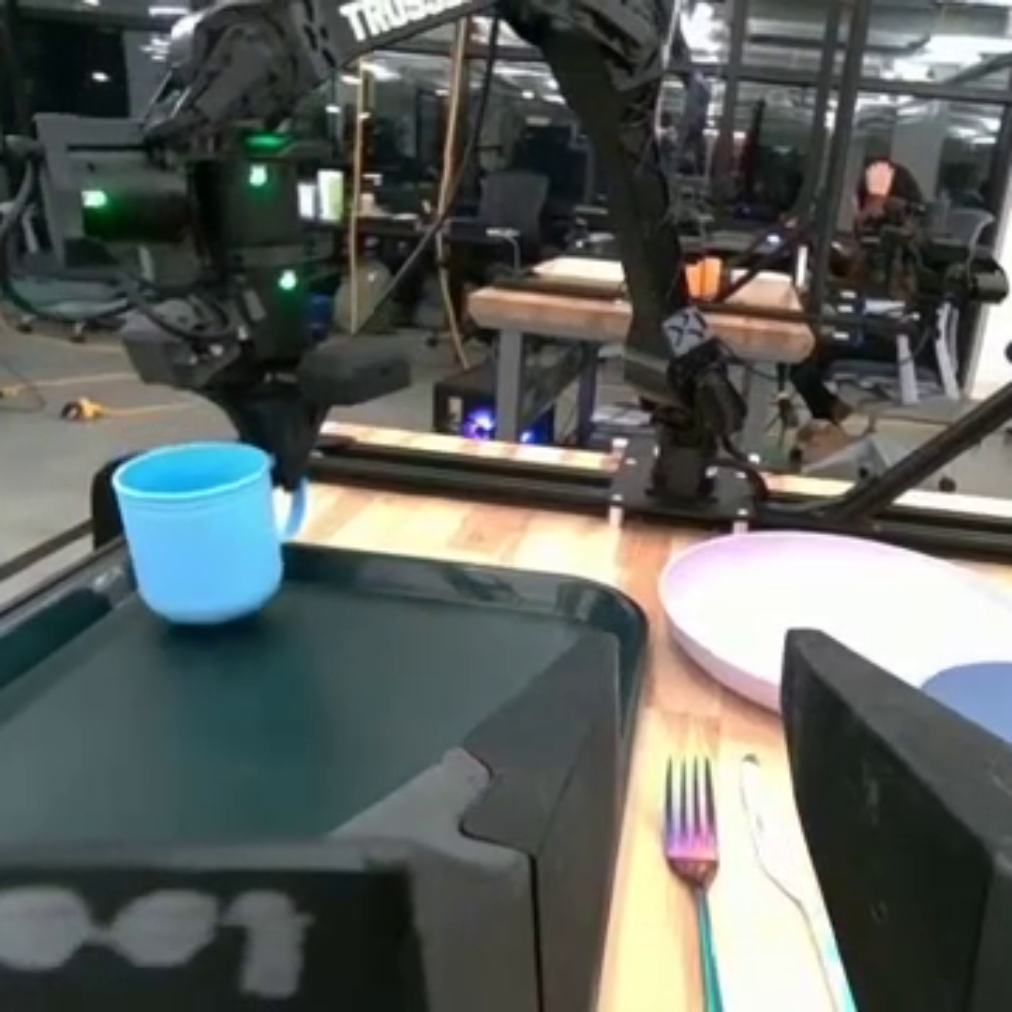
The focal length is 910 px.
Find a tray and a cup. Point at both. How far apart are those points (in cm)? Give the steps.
Tray: pixel (285, 701), depth ~ 49.3 cm
Cup: pixel (203, 529), depth ~ 52.9 cm
Offset in the image plane ~ 11.1 cm
Depth offset = 52.9 - 49.3 = 3.6 cm
Total distance = sqrt(offset in the image plane**2 + depth offset**2) = sqrt(11.1**2 + 3.6**2) = 11.7 cm
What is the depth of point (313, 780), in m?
0.434
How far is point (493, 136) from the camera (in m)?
4.072
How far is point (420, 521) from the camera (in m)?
0.755
